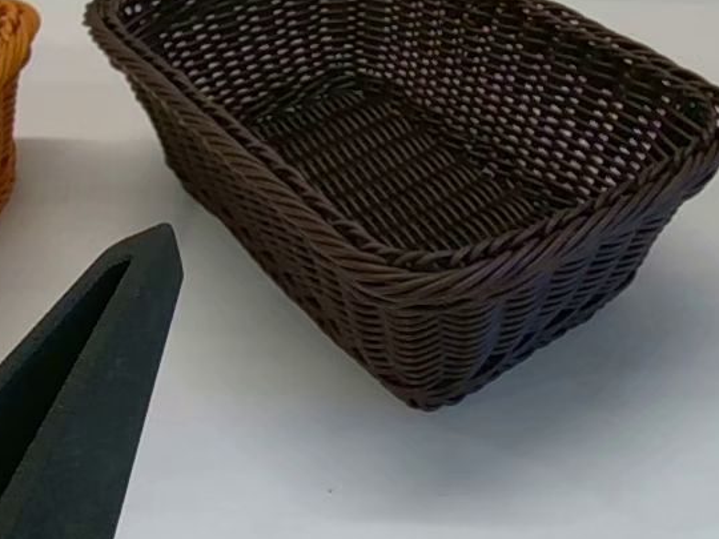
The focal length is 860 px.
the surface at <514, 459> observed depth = 0.316 meters
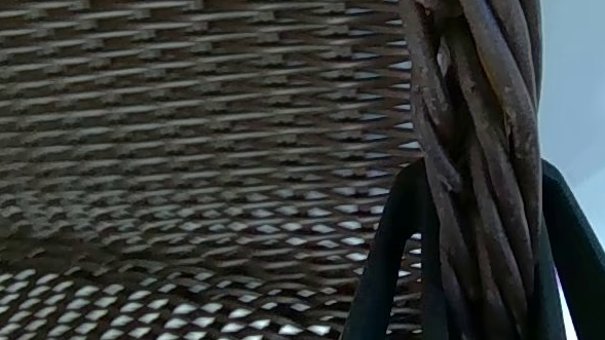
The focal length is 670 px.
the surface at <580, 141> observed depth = 0.211 meters
